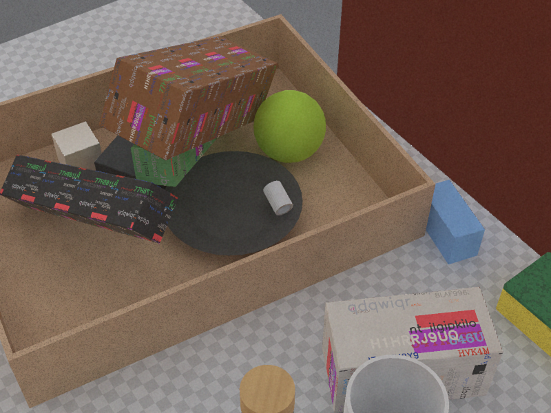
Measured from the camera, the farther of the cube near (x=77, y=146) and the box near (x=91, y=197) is the cube.
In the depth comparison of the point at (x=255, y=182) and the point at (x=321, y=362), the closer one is the point at (x=321, y=362).
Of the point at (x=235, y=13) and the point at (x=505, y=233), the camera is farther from the point at (x=235, y=13).
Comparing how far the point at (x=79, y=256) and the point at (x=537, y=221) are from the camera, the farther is the point at (x=537, y=221).
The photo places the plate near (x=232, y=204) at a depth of 833 mm.
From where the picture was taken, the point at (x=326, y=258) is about 755 mm away.
